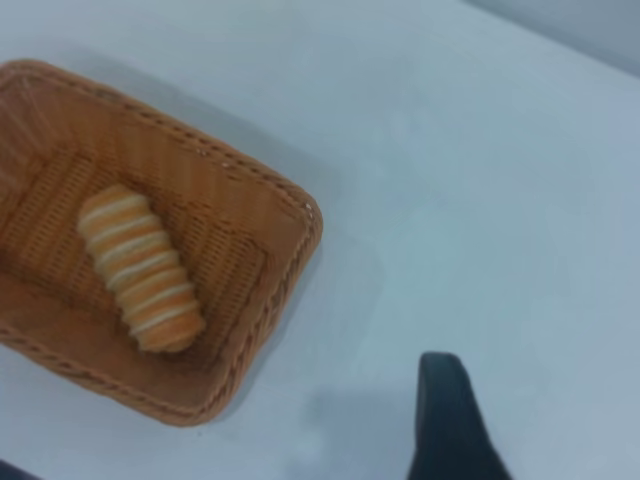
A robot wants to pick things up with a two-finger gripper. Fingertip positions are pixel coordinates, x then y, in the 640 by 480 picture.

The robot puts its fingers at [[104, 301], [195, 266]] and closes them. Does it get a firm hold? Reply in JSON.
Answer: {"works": true}

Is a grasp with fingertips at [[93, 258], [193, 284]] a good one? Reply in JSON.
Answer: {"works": false, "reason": "too_narrow"}

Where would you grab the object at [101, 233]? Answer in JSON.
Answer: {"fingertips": [[97, 295], [189, 248]]}

